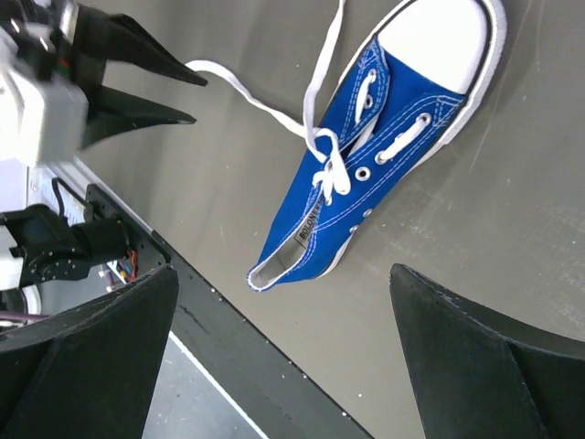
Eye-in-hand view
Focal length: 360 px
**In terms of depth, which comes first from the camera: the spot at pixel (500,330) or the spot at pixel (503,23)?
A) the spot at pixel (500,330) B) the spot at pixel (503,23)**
A

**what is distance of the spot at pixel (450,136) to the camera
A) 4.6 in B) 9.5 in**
B

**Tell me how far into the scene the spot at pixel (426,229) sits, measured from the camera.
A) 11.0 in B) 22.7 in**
A

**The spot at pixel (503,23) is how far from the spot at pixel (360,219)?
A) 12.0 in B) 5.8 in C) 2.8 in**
B

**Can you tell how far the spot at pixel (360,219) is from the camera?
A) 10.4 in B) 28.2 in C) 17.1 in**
A

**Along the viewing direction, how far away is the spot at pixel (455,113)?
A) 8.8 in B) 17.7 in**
A

